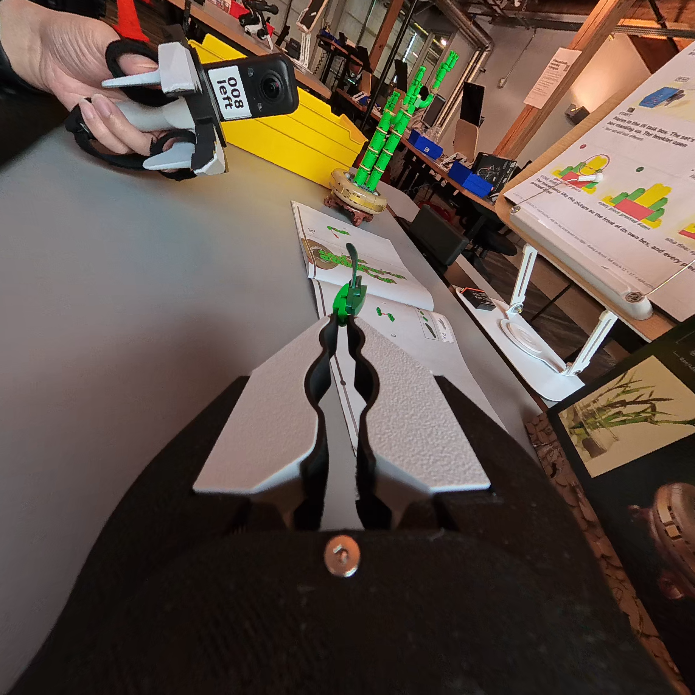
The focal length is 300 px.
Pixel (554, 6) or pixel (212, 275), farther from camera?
pixel (554, 6)
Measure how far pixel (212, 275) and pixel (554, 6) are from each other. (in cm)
768.2 cm
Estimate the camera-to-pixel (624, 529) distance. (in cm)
20.3 cm
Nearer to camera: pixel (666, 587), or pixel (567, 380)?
pixel (666, 587)
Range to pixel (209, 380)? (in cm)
18.2 cm
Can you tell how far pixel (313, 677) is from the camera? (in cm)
3.9 cm
